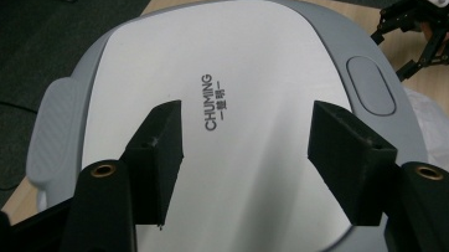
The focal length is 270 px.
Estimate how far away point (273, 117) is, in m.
0.152
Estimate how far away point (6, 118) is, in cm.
131.0
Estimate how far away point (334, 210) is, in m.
0.127
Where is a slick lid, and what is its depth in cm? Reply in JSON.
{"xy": [233, 116], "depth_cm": 15.5}
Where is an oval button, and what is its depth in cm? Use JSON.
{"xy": [370, 85], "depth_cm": 15.8}
